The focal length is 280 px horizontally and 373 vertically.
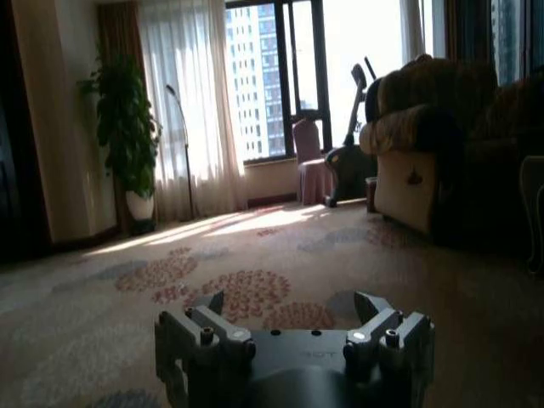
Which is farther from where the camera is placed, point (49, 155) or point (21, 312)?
point (49, 155)

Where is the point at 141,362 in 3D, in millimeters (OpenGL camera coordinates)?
(-517, -455, -1056)

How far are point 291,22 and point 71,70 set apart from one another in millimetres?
2882

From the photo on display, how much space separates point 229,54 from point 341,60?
1.694 meters

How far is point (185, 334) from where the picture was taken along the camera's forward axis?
0.451 feet

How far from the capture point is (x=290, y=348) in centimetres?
12.5

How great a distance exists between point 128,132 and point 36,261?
135.5cm

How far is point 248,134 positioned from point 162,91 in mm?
1302

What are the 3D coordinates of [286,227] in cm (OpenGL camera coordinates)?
(10.1, -16.1, -271.2)

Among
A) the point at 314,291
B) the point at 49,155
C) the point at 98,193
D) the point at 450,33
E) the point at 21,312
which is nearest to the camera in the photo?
the point at 314,291

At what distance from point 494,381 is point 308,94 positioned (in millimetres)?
3866

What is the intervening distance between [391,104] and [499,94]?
29.39 inches

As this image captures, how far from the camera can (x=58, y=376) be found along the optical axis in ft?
3.439

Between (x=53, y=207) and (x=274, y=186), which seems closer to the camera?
(x=53, y=207)

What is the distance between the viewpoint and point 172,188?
401.4 cm

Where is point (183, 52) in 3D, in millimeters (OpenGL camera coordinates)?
(-1325, 1644, -3946)

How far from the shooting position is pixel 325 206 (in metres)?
3.368

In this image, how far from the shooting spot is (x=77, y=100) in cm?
311.0

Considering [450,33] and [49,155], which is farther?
[450,33]

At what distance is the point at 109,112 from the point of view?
125.15 inches

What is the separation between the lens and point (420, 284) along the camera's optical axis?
1329 mm

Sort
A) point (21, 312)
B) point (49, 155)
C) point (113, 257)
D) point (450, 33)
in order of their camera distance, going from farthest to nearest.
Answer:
point (450, 33)
point (49, 155)
point (113, 257)
point (21, 312)

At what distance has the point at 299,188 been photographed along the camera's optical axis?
3.947m
